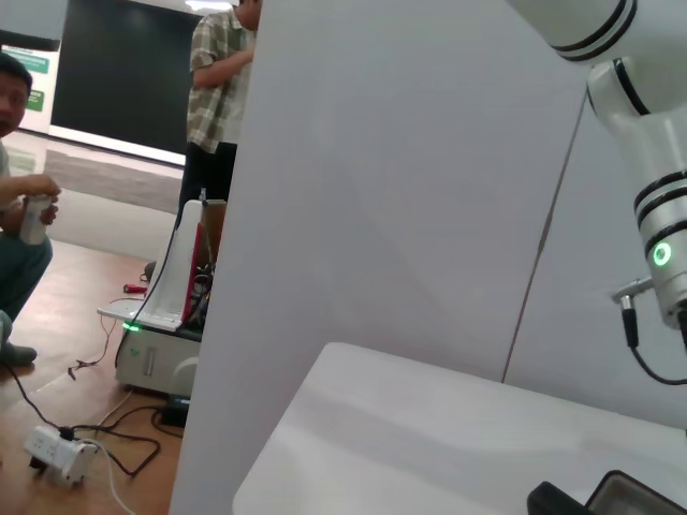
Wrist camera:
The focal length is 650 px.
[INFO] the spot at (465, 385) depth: 0.694 meters
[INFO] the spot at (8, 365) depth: 1.865 meters
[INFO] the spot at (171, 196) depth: 4.191 meters
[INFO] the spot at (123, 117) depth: 4.593 meters
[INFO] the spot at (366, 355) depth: 0.709 meters
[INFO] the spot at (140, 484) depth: 1.488 meters
